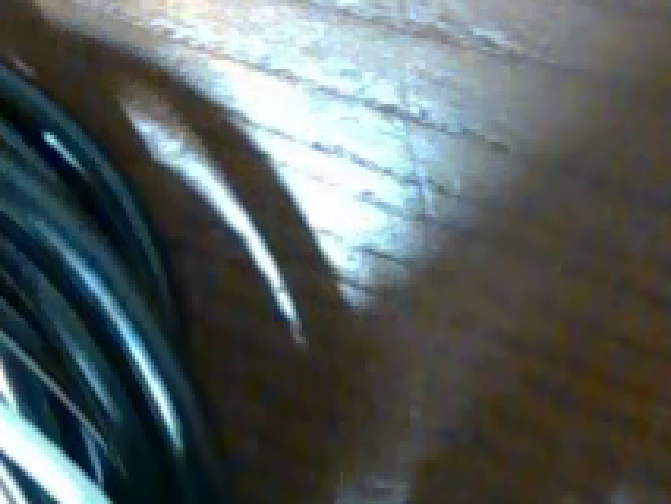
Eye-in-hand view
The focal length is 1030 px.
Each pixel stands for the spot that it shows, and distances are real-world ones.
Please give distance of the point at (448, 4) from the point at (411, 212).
1.7 centimetres
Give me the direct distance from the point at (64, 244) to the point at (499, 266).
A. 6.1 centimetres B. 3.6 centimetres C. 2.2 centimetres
B
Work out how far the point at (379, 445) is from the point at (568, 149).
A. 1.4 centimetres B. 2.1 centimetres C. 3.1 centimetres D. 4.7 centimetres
C
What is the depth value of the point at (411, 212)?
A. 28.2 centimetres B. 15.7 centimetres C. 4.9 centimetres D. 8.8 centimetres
D
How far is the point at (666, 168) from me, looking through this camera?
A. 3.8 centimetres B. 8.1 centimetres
B
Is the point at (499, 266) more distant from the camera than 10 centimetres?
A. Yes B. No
B
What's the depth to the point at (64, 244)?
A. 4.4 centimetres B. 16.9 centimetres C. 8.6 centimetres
C
